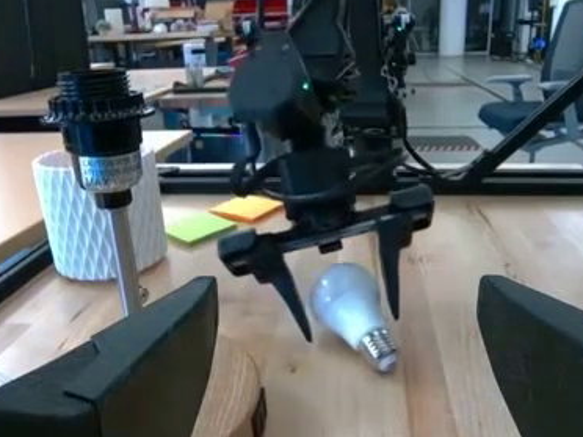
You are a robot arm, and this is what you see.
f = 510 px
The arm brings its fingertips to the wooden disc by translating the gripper 5 centimeters left, 15 centimeters down and 12 centimeters forward.
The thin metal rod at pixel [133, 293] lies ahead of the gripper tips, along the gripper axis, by 16 centimeters.
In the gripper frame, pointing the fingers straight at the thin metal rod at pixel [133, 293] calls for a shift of 11 centimeters left and 9 centimeters down.
